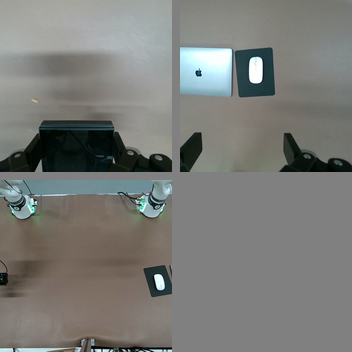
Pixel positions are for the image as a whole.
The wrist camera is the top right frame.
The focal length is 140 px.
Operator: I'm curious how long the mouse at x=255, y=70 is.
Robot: The longest side of the mouse at x=255, y=70 is approximately 11.2 cm.
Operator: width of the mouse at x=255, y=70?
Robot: The physical width of the mouse at x=255, y=70 comes out to 5.8 cm.
